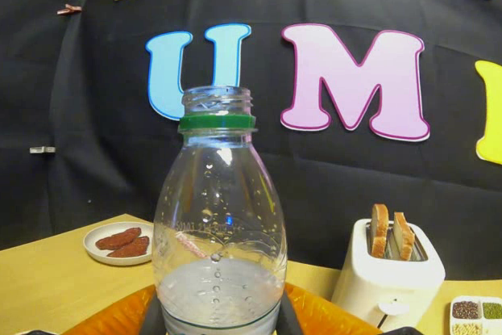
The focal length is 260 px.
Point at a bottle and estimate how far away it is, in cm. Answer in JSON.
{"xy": [221, 242], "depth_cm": 9.6}
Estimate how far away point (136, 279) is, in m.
0.448
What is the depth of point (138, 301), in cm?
11.5
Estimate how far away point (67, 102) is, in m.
0.903
